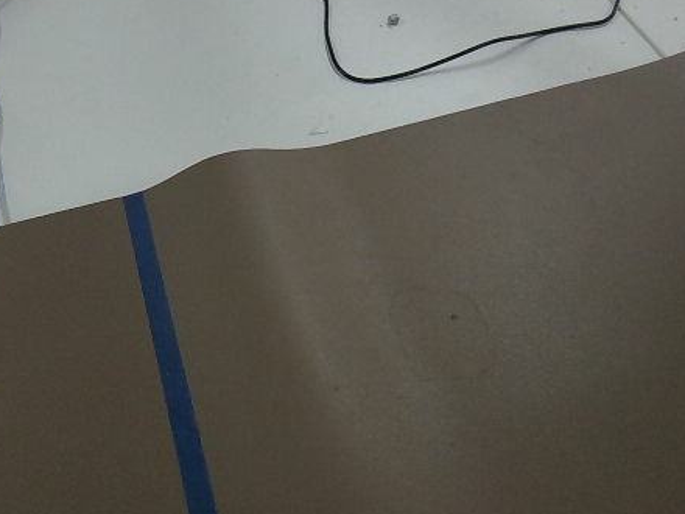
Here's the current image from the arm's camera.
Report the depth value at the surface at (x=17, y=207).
49.2 cm
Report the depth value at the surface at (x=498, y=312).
31.3 cm
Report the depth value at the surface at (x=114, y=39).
59.8 cm
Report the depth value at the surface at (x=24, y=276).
32.7 cm
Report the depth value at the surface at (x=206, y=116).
54.4 cm
